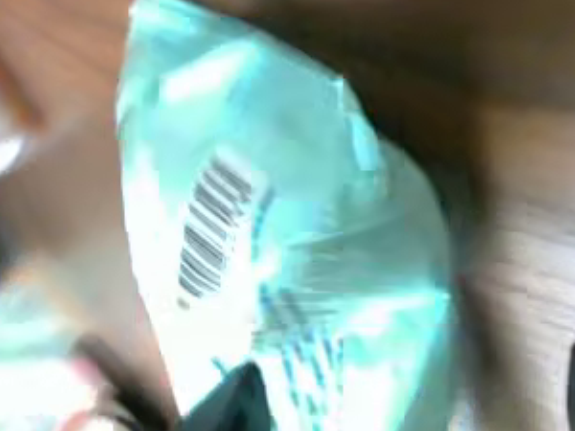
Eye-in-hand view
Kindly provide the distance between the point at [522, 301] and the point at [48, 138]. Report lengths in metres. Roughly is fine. 0.20 m.
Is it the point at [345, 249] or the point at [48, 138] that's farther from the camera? The point at [48, 138].
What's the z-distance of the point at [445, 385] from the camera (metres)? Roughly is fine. 0.10 m.
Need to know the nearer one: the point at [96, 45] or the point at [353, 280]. The point at [353, 280].
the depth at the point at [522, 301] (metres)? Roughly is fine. 0.10 m.
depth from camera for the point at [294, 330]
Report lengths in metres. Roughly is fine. 0.10 m.
